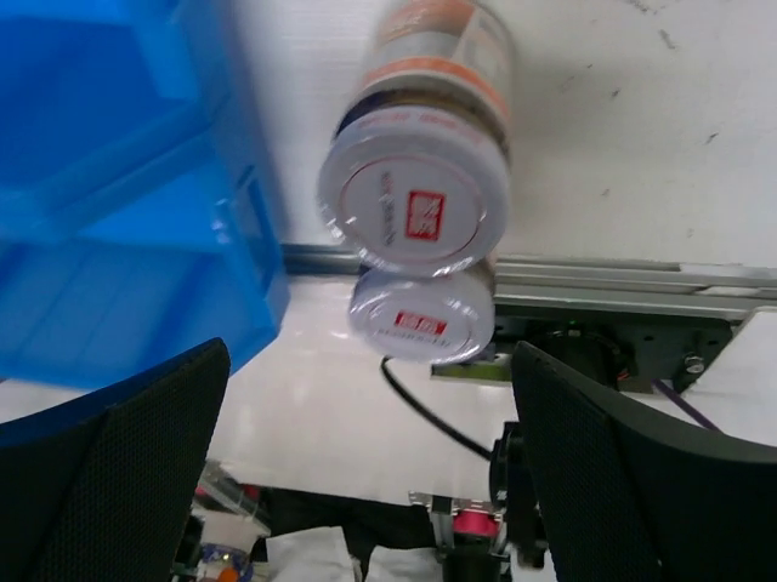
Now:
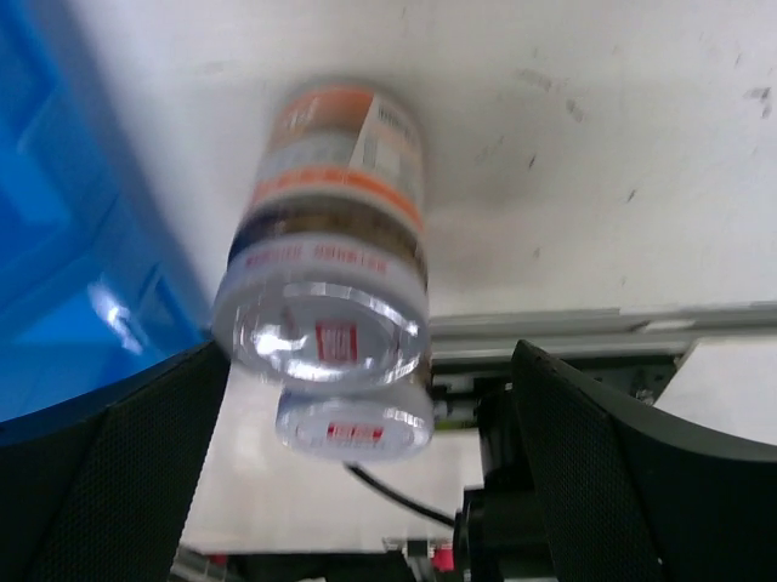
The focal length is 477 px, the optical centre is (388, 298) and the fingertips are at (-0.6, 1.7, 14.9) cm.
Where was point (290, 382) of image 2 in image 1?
[373, 256]
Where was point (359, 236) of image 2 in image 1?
[458, 114]
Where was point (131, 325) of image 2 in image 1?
[228, 215]
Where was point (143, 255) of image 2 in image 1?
[242, 154]
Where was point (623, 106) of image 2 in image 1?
[718, 37]
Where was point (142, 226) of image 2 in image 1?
[244, 129]
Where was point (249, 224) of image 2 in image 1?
[359, 101]
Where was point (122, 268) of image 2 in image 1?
[228, 157]
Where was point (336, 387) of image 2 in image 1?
[413, 267]
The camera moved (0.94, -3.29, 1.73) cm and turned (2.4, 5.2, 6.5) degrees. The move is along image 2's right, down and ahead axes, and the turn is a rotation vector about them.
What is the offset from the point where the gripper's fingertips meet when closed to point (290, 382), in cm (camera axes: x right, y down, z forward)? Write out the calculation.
In image 1: (373, 256)
Lens distortion: small
Without the rotation = (373, 256) rotated by (-2.4, -5.2, -6.5) degrees = (326, 280)
Parallax in y = 280 - 382 = -102 px
Pixels from centre = 280 - 298 = -18 px
Depth = (focal length * move down - pixels from centre * move ahead) / parallax = (477 * (-3.29) - (-18) * 1.73) / (-102) = (-1569.33 - (-31.14)) / (-102) = -1538.19 / (-102) = 15.1 cm
Right of the camera = (x - centre x) * depth / focal length = (290 - 388) * 15.1 / 477 = -3.1 cm
Down from the camera = (y - centre y) * depth / focal length = (382 - 298) * 15.1 / 477 = 2.7 cm
Offset = (right, down, depth) - fingertips = (-3.1, 2.7, 15.1) - (-0.6, 1.7, 14.9) = (-2.5, 1.0, 0.2) cm
Would the fingertips close on that exact spot? maybe
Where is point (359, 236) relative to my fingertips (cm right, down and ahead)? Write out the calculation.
In image 1: (458, 114)
Lens distortion: small
Without the rotation = (458, 114) rotated by (-2.4, -5.2, -6.5) degrees = (394, 134)
Parallax in y = 134 - 236 = -102 px
Pixels from centre = 134 - 298 = -164 px
Depth = (focal length * move down - pixels from centre * move ahead) / parallax = (477 * (-3.29) - (-164) * 1.73) / (-102) = (-1569.33 - (-283.72)) / (-102) = -1285.61 / (-102) = 12.6 cm
Right of the camera = (x - centre x) * depth / focal length = (359 - 388) * 12.6 / 477 = -0.8 cm
Down from the camera = (y - centre y) * depth / focal length = (236 - 298) * 12.6 / 477 = -1.6 cm
Offset = (right, down, depth) - fingertips = (-0.8, -1.6, 12.6) - (-0.6, 1.7, 14.9) = (-0.2, -3.3, -2.3) cm
Would the fingertips close on that exact spot? no
